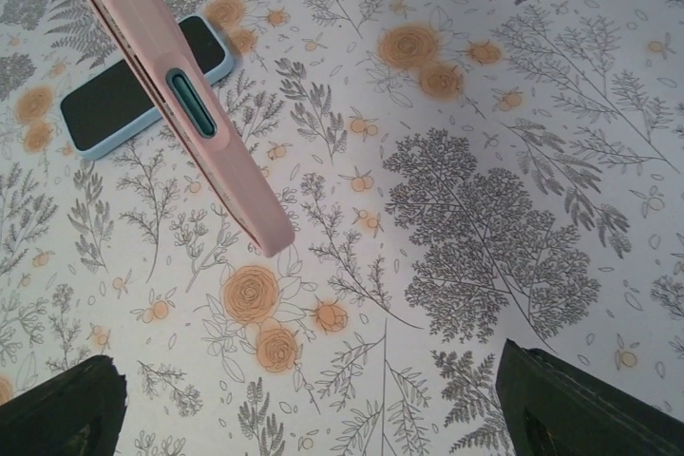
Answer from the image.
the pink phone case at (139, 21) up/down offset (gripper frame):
Up 3.0 inches.
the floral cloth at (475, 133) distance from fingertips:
9.3 inches.
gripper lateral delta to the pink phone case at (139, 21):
Left 1.7 inches.
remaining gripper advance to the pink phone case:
1.5 inches.
